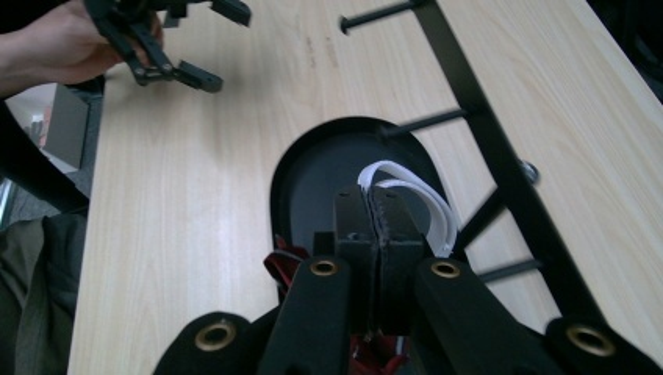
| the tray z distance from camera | 34.7cm |
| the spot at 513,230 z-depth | 30.7cm |
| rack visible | YES |
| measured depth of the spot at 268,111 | 38.7cm |
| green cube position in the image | No green cube in this image |
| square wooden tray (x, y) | Square wooden tray not visible |
